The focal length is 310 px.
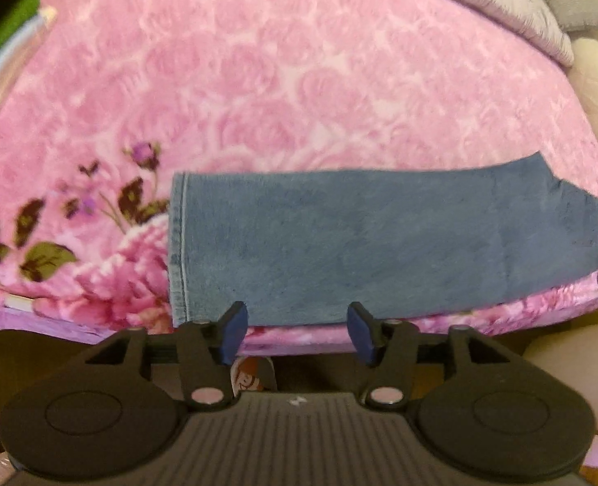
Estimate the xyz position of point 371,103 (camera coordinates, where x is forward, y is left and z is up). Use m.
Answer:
(0.444, -0.114, 0.218)

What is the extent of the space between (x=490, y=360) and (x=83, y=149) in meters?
0.443

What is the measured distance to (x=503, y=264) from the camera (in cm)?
39.9

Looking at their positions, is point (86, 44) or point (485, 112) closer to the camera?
point (86, 44)

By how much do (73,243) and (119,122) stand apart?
17.2 cm

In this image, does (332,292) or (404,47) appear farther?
(404,47)

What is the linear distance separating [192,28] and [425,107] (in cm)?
43.4

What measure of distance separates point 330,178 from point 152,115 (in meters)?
0.251

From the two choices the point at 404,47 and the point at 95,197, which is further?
the point at 404,47

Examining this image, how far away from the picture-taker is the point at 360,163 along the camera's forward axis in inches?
15.66

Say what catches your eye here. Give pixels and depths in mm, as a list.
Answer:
- hem (179,247): 309 mm
- pink blanket (263,75): 415 mm

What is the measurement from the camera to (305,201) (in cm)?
35.6

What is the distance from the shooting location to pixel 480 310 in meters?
0.383

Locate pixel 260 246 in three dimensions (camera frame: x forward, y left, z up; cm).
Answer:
(33.0, 4.1, -0.4)

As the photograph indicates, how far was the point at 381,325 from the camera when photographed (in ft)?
0.341

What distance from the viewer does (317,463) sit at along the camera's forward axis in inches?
1.74

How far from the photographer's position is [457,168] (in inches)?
17.49

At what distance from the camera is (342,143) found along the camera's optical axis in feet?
1.321
